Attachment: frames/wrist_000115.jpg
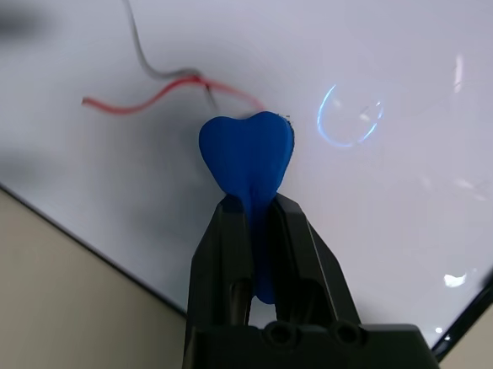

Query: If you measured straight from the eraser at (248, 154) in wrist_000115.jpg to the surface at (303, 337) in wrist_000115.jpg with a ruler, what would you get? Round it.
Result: 3 inches
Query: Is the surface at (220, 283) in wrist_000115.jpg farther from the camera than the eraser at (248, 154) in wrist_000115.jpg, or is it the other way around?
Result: the eraser at (248, 154) in wrist_000115.jpg
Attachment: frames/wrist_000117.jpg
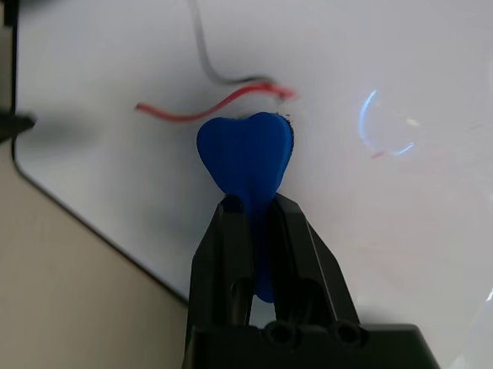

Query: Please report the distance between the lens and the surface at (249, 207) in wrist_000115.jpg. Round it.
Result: 5 inches
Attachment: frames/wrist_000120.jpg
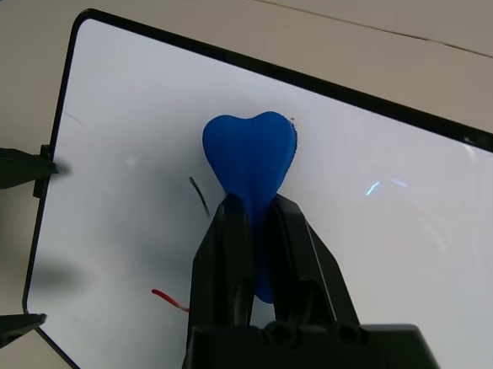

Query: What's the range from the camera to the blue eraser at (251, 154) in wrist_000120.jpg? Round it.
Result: 5 inches
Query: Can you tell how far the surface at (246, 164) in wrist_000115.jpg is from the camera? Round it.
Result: 5 inches
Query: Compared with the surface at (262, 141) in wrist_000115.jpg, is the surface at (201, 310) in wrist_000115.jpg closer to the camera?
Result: yes
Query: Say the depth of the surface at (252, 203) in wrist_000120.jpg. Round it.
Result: 5 inches
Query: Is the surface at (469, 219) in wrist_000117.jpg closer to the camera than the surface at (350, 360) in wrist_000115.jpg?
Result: no
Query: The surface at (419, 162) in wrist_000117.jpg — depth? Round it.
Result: 6 inches
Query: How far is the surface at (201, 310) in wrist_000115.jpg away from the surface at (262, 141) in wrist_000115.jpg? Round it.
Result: 3 inches
